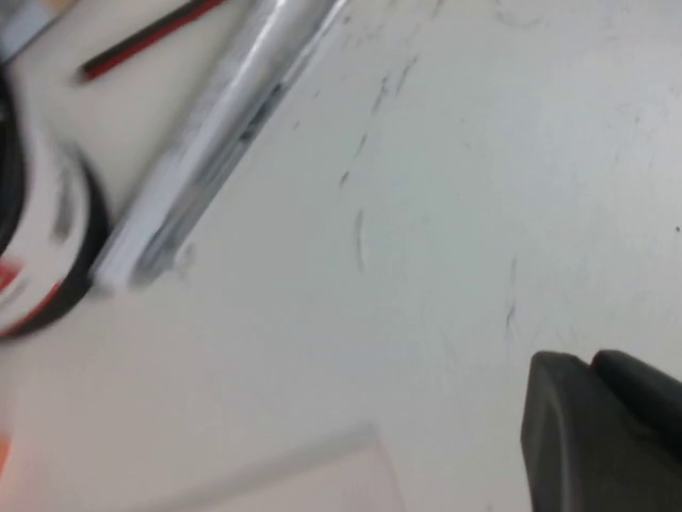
distance from camera to point (466, 204) (cm) ... 26
distance from camera to point (636, 308) (cm) ... 25
distance from camera to point (383, 326) (cm) ... 25
distance from camera to point (457, 296) (cm) ... 25
distance from camera to point (268, 312) (cm) ... 25
